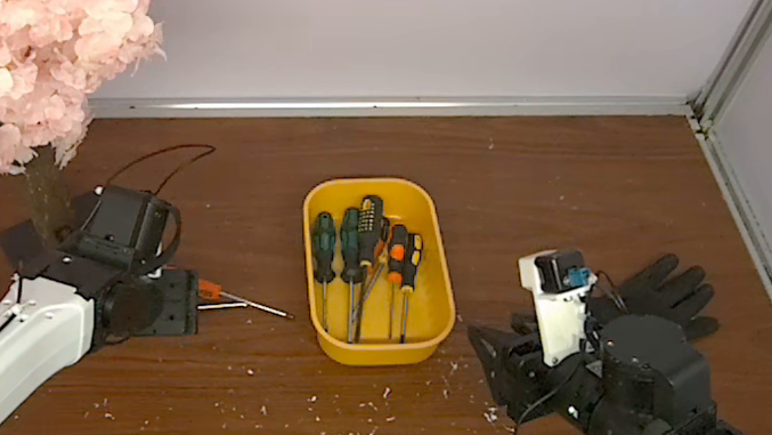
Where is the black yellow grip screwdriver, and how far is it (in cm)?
(414, 243), 104.1 cm
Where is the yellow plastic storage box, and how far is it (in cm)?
(420, 325), 99.5 cm
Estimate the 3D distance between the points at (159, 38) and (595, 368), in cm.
46.1
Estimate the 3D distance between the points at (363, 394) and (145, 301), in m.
0.315
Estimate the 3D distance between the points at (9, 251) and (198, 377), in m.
0.313
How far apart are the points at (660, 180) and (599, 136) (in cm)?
10.6
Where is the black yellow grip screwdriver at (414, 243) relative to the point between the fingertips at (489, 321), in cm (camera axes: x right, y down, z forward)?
-2.6, -5.4, 25.5
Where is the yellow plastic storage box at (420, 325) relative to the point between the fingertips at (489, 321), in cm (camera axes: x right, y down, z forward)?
-2.8, 4.1, 20.9
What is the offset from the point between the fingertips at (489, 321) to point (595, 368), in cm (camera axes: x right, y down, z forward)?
5.5, 1.8, -11.5
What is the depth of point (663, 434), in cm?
57.3
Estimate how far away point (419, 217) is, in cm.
105.7
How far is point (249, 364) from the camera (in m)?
0.966
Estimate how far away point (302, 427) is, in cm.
92.0
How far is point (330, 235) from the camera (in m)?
1.055
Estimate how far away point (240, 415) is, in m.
0.930
